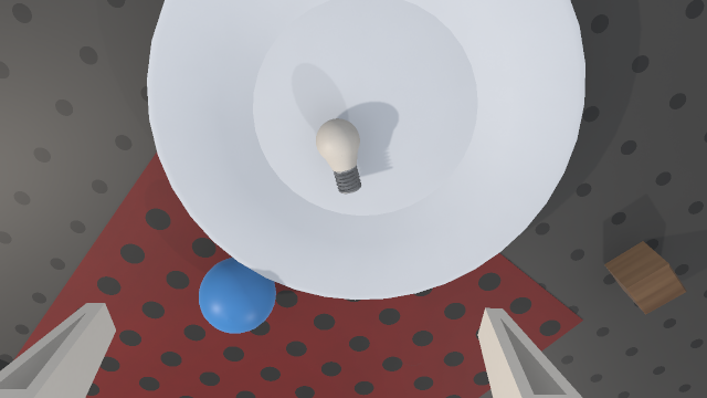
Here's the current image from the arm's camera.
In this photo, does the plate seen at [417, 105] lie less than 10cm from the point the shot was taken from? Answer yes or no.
No
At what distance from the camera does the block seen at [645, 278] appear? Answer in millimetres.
234mm
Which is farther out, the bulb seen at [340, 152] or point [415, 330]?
Point [415, 330]
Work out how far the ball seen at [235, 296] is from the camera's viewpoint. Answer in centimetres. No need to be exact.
22cm
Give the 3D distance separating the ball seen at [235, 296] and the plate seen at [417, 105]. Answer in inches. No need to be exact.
5in
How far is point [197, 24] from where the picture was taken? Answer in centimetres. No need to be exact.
18cm
